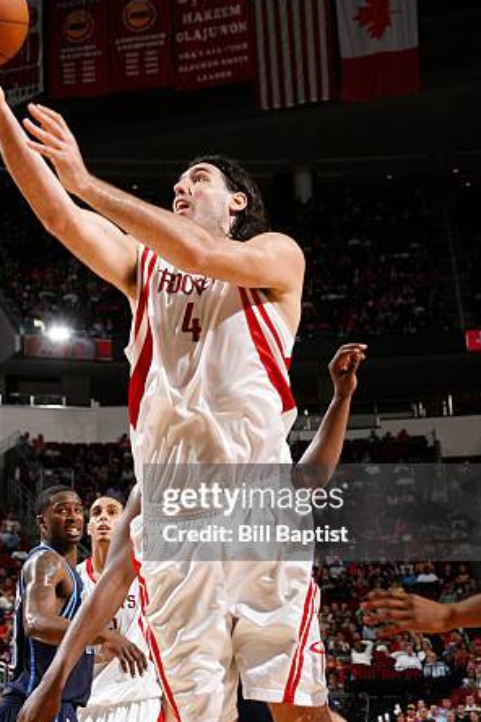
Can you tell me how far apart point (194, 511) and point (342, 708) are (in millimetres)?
12903

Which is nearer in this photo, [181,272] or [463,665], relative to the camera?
[181,272]

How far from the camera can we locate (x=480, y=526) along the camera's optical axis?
61.9 ft

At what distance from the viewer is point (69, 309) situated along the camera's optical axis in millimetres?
28030

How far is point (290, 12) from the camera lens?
23.4 meters

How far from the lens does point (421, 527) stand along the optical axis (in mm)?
20247

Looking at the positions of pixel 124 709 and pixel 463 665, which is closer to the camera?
pixel 124 709

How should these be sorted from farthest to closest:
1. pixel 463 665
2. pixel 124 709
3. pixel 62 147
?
pixel 463 665 > pixel 124 709 > pixel 62 147

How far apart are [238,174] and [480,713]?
43.0ft

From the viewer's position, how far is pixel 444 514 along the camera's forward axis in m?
20.7

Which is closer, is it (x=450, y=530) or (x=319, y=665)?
(x=319, y=665)

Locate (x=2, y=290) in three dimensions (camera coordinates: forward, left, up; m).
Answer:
(27.88, 4.99, 1.48)

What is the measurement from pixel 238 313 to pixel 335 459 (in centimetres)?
81

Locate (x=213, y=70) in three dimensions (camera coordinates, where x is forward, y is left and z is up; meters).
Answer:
(23.92, 0.48, 5.22)

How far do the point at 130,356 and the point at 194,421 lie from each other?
1.15ft

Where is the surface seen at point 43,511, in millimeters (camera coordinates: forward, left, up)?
(5850, 867, -660)

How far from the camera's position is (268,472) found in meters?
3.97

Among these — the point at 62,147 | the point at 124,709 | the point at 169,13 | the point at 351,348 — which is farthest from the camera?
the point at 169,13

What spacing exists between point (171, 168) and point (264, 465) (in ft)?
85.2

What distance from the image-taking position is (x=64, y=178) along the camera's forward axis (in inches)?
145

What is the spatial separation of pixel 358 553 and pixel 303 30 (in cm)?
922

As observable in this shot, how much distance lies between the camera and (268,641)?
12.4ft

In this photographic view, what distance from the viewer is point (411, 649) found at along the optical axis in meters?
17.6
